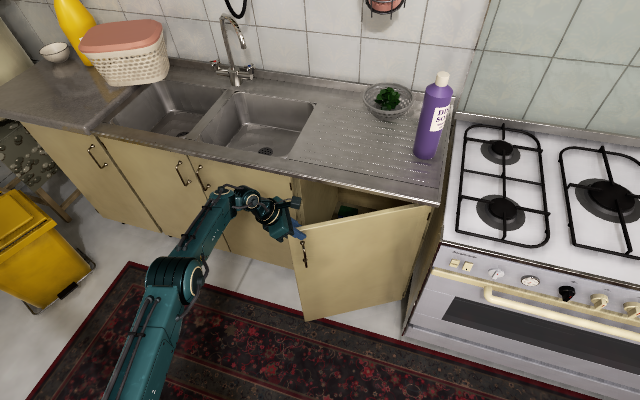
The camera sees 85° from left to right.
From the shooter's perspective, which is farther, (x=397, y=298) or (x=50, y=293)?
(x=50, y=293)

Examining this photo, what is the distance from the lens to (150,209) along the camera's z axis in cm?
162.9

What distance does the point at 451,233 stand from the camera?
95.1 cm

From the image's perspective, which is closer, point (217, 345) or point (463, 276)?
point (463, 276)

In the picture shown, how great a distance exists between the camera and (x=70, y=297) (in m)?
1.722

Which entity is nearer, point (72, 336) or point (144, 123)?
point (144, 123)

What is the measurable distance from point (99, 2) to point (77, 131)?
57.9 centimetres

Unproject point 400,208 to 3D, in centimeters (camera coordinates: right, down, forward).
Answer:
(23.2, 2.5, 100.4)

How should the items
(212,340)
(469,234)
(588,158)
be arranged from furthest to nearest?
(212,340)
(588,158)
(469,234)

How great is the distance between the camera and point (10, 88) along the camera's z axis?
141.6 centimetres

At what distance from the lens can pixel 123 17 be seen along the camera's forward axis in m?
1.434

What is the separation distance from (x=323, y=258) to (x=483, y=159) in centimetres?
60.8

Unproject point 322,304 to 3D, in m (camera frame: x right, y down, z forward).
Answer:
(0.010, 0.414, 1.378)

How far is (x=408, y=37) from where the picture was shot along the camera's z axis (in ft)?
3.739

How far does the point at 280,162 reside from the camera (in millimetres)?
1107

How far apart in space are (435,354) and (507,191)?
0.814 metres

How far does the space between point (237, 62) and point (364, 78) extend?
20.91 inches

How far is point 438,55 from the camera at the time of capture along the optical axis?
1.153 m

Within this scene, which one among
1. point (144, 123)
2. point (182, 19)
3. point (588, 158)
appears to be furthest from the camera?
point (144, 123)

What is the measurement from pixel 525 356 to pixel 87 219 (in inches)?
90.42

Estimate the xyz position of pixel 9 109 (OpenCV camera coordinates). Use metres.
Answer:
(-1.178, -0.343, 1.319)

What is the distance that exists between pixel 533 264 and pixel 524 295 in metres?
0.157

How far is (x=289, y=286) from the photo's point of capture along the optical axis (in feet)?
5.611
